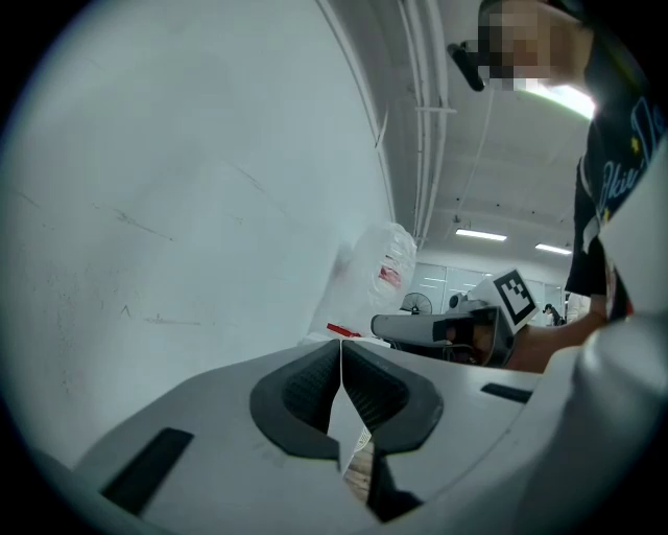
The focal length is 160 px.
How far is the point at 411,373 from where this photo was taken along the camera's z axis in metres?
0.062

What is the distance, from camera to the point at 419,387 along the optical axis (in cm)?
5.3

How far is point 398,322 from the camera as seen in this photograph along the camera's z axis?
0.146 meters

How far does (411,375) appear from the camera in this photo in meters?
0.061

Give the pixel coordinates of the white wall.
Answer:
[188, 209]

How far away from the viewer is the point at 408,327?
0.457ft

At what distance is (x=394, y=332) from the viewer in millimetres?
143

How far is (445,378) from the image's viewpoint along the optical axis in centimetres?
5.3

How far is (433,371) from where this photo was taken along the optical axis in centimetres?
6.0
